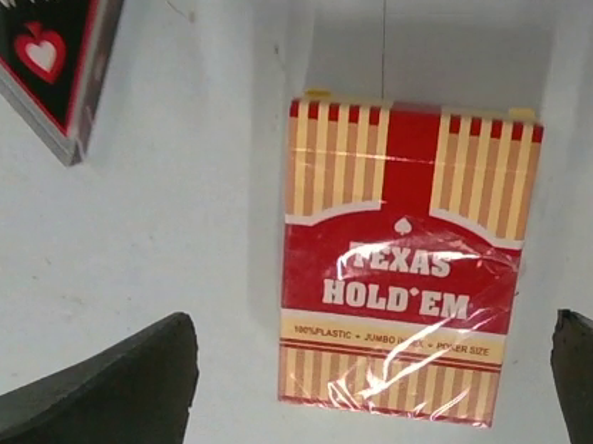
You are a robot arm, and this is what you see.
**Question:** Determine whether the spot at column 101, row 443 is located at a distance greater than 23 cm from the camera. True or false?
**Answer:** false

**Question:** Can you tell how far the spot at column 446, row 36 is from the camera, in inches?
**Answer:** 6.5 in

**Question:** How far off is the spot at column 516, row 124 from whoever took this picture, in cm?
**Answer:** 15.1 cm

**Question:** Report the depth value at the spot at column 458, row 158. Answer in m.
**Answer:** 0.156 m

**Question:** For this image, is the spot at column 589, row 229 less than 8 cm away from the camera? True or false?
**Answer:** false

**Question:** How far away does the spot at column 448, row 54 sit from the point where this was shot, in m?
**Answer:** 0.168 m

